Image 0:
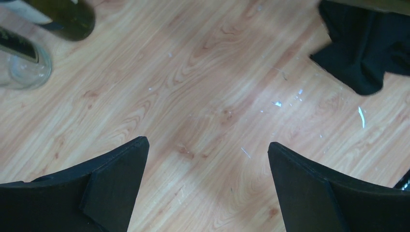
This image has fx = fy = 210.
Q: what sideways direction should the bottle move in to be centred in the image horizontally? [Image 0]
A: right
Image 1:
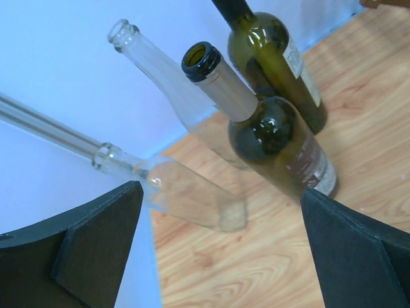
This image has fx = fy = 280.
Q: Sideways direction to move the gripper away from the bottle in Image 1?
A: left
